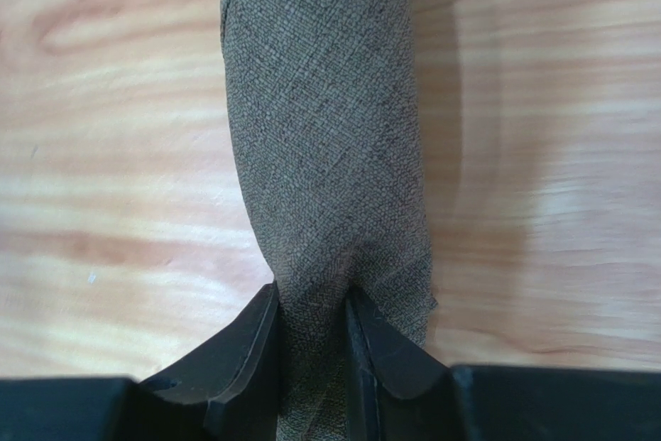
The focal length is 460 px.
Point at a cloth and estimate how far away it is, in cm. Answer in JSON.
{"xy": [316, 46], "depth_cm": 11.7}
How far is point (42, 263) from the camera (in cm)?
23.1
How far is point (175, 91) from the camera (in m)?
0.173
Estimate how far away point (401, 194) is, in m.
0.126
